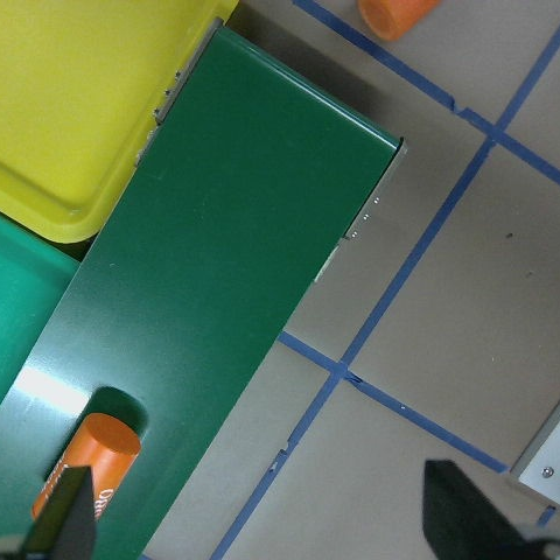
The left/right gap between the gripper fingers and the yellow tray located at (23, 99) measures 0.165 m to the left.
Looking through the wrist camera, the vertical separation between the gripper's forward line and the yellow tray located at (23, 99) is 0.170 m up.
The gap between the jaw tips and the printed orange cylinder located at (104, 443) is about 0.239 m.
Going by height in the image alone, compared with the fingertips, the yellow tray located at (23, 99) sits higher.
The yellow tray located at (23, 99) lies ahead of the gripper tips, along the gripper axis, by 0.292 m.
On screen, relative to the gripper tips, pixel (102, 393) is higher.
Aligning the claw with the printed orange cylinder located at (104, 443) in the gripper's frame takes 0.089 m to the left and 0.079 m down.
